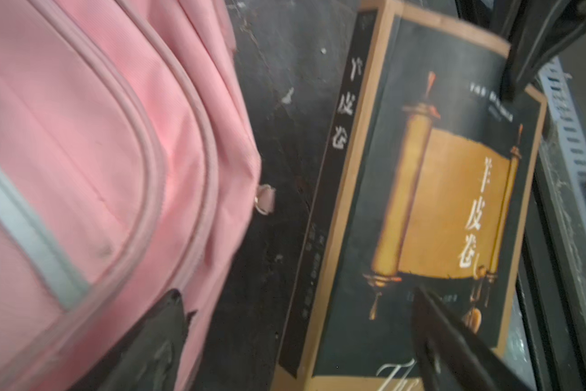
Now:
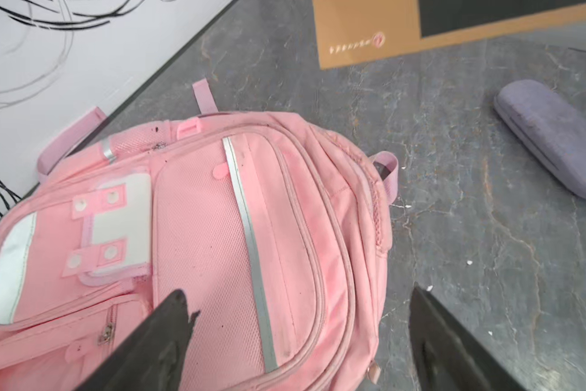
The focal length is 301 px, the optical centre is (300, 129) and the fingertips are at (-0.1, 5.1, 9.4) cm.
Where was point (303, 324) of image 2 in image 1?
[124, 188]
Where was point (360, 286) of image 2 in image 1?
[211, 95]
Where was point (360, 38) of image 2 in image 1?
out of view
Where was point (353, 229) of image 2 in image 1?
[172, 14]
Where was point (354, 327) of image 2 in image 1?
[218, 156]
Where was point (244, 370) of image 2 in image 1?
[11, 333]
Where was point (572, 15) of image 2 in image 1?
out of view
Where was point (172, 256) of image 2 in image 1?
out of view
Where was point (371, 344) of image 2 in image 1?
[251, 166]
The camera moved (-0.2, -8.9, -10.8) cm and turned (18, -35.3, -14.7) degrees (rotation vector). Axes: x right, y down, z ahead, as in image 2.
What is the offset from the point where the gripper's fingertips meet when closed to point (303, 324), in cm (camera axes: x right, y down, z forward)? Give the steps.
Match in image 1: (124, 188)
Lens distortion: small, but non-square pixels can throw off triangulation
Depth ≈ 23.8 cm
Right of the camera ≈ 0.2 cm
Down from the camera ≈ 14.3 cm
From the fingertips = (right, down, depth) - fingertips = (0.2, 14.3, 23.8) - (-0.1, 5.1, 9.4) = (0.3, 9.2, 14.4) cm
Would the fingertips close on that exact spot? no
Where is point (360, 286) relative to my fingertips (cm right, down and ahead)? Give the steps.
Match in image 1: (211, 95)
Lens distortion: small, but non-square pixels can throw off triangulation
Depth ≈ 25.4 cm
Right of the camera ≈ 5.0 cm
Down from the camera ≈ 12.3 cm
From the fingertips = (right, down, depth) - fingertips = (5.0, 12.3, 25.4) - (-0.1, 5.1, 9.4) = (5.1, 7.2, 16.0) cm
Would the fingertips close on that exact spot? no
